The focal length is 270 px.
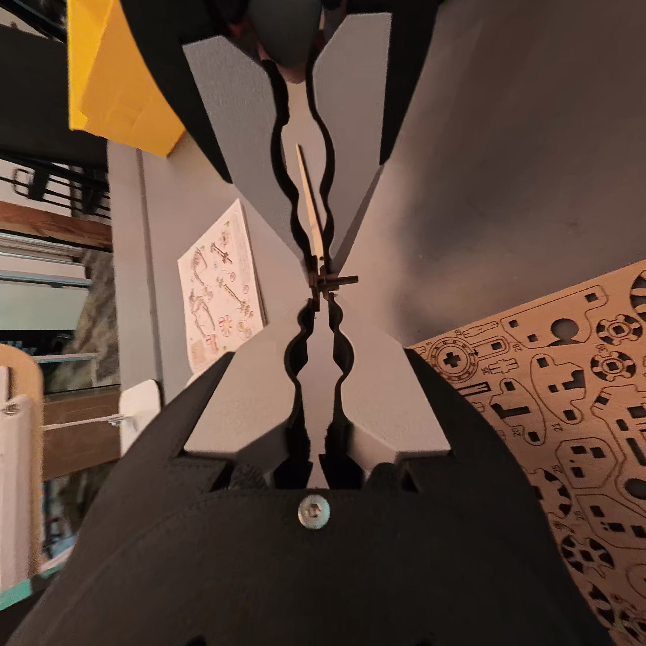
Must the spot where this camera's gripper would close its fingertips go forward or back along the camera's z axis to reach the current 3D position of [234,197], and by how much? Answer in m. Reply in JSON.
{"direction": "forward", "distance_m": 0.134}

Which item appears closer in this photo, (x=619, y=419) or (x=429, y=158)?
(x=619, y=419)

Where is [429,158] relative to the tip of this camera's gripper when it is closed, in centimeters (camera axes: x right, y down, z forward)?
(6.4, -8.4, 1.0)

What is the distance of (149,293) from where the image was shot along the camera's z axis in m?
0.420

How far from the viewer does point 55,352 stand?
416.1 centimetres

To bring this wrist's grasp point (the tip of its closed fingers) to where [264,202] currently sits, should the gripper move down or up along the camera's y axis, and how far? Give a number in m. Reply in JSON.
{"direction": "up", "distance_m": 0.037}

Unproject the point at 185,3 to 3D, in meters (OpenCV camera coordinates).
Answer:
(-0.039, -0.091, 0.078)

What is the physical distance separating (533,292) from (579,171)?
5.6 centimetres

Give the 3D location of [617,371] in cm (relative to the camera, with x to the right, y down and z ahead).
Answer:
(12.0, 2.0, 11.1)

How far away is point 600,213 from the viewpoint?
11.6 centimetres

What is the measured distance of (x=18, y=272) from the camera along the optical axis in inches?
116.49

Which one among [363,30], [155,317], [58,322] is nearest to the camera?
[363,30]

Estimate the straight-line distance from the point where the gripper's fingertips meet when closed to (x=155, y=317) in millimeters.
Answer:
358

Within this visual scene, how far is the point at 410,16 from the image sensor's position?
0.266 feet

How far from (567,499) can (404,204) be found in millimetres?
171

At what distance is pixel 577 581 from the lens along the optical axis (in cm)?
11.6

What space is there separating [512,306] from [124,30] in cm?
39.0

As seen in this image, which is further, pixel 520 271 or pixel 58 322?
pixel 58 322

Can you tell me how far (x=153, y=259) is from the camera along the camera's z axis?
41.5 centimetres

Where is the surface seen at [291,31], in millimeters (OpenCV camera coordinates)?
(-11, -103, 96)

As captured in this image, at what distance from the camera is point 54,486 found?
9.758 ft

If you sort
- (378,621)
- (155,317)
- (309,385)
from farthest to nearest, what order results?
(155,317), (309,385), (378,621)

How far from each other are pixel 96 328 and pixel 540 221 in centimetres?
416.6

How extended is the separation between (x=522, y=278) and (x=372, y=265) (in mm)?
83

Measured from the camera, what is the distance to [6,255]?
2977 mm

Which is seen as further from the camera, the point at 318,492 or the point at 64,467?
the point at 64,467
